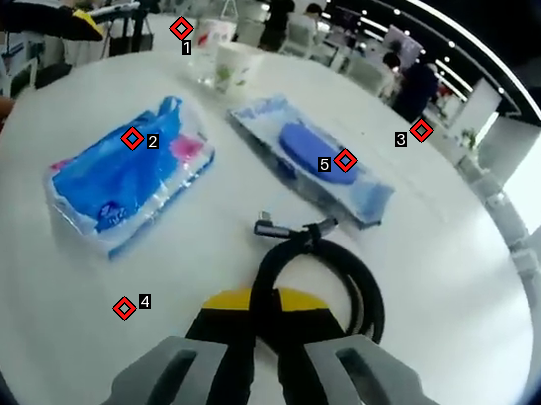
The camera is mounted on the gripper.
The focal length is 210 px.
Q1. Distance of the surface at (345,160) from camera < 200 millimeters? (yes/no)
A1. No.

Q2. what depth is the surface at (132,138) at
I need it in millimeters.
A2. ~123 millimeters.

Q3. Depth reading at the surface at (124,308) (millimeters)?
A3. ~88 millimeters.

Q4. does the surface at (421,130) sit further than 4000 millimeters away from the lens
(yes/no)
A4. No.

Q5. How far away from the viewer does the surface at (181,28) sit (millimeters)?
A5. ~1287 millimeters.

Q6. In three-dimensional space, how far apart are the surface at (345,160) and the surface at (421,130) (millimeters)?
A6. ~3042 millimeters.

